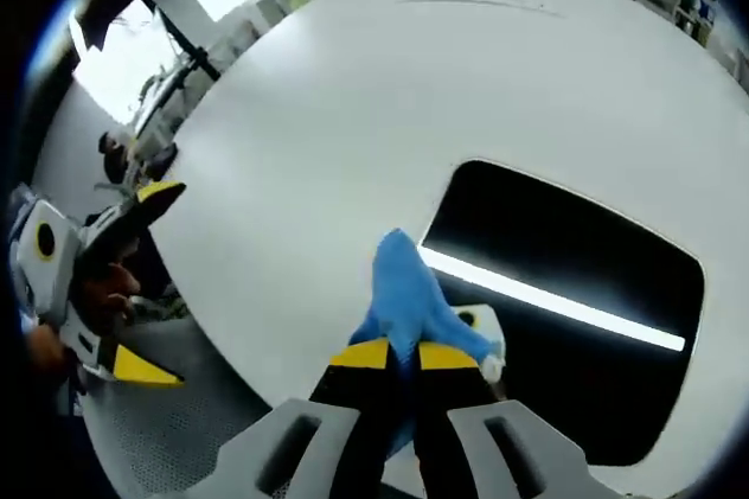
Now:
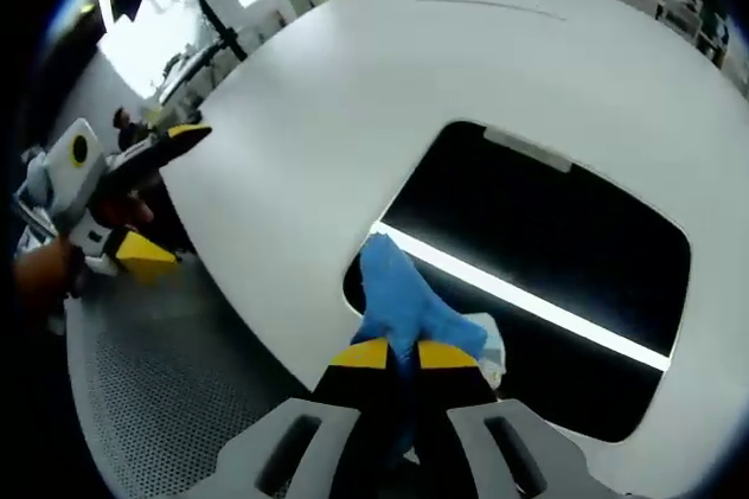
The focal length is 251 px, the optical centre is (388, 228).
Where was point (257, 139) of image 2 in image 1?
[240, 176]
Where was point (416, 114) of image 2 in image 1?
[423, 142]
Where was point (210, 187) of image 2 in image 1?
[196, 234]
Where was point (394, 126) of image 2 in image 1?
[398, 159]
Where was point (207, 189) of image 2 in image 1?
[194, 235]
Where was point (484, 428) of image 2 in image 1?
on the gripper
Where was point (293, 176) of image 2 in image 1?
[287, 225]
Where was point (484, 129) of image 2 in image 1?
[505, 161]
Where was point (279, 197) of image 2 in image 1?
[274, 252]
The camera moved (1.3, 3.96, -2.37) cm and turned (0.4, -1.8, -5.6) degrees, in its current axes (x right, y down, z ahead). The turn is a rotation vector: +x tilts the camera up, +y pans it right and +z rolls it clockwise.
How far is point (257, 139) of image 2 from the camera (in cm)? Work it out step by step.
Same point in image 1: (240, 176)
Lens distortion: too large to triangulate
Depth by eye ≈ 26.4 cm
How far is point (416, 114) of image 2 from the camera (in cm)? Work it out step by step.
Same point in image 1: (423, 142)
Lens distortion: too large to triangulate
Depth by eye ≈ 20.2 cm
